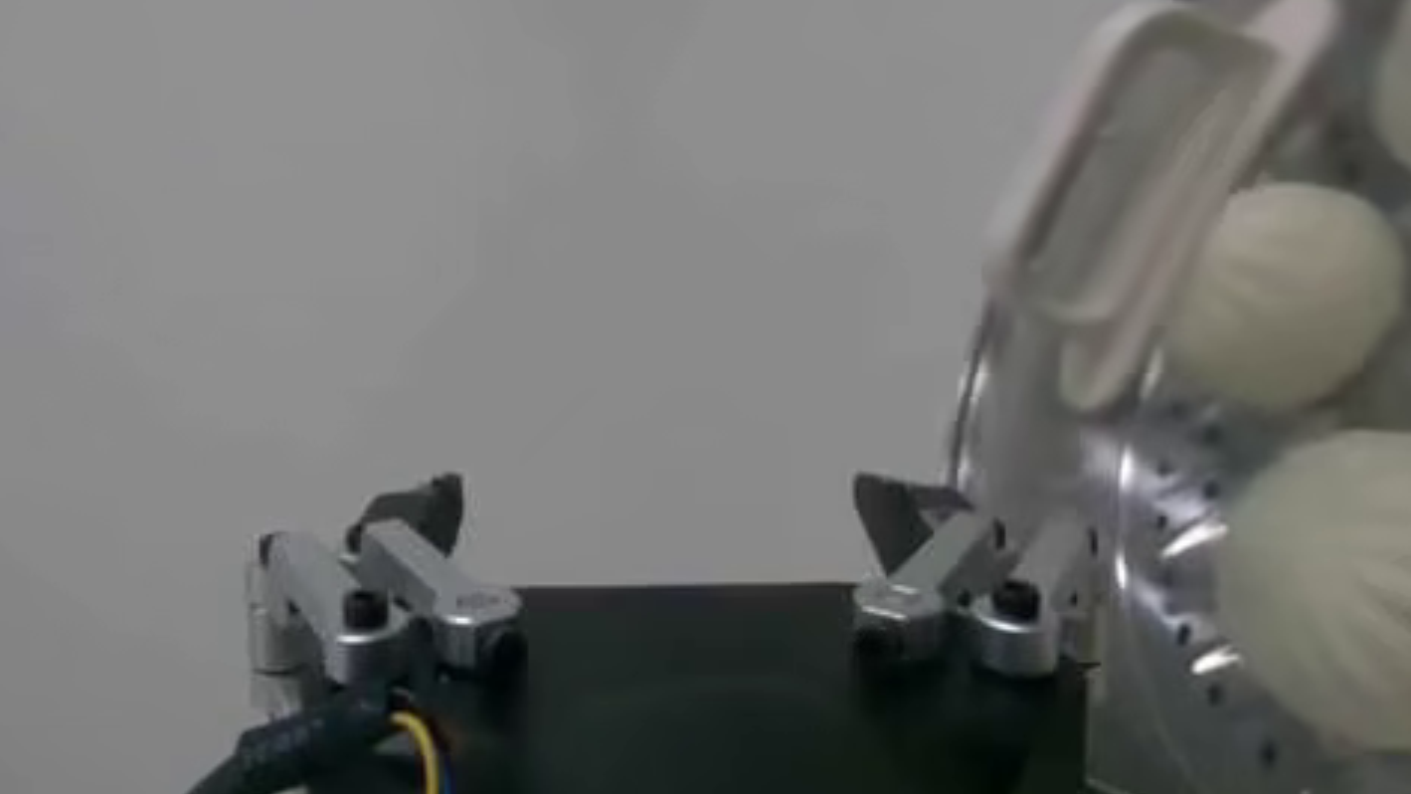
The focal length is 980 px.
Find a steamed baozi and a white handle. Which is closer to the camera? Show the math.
Steamed baozi: pixel (1287, 308), depth ≈ 29.8 cm
White handle: pixel (1260, 58), depth ≈ 24.3 cm
Comparison: 24.3 < 29.8
Answer: white handle
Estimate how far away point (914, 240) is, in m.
0.581
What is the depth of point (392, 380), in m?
0.585
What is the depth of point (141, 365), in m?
0.582
